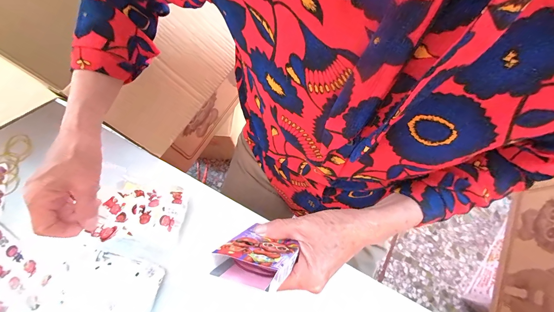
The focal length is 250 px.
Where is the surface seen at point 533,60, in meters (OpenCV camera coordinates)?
(0.164, -0.061, 0.159)

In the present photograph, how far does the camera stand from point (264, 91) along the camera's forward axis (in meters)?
0.271

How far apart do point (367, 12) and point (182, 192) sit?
1.158ft

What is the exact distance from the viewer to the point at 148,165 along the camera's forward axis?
1.416ft

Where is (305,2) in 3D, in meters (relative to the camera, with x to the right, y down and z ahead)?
(0.022, -0.121, 0.197)

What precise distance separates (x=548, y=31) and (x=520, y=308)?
89.0cm

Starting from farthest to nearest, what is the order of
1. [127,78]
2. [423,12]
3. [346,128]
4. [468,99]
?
1. [127,78]
2. [346,128]
3. [468,99]
4. [423,12]

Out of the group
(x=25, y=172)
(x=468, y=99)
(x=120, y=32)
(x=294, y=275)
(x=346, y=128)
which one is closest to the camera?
(x=468, y=99)

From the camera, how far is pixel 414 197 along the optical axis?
0.882 feet

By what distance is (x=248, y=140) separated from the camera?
0.475 m

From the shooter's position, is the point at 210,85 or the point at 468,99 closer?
the point at 468,99

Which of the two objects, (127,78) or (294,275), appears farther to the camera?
(127,78)

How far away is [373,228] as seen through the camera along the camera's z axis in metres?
0.247

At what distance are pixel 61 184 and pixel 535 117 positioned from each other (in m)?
0.427

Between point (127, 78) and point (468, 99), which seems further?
point (127, 78)

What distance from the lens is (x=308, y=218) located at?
24.8 cm

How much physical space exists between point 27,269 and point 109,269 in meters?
0.139

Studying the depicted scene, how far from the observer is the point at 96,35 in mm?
296

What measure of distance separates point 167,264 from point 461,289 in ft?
3.500

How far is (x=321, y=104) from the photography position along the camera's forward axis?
0.254 meters

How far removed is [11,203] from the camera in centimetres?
41.8

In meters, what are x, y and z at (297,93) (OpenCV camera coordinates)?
(0.021, -0.064, 0.255)

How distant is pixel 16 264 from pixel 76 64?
0.335 metres
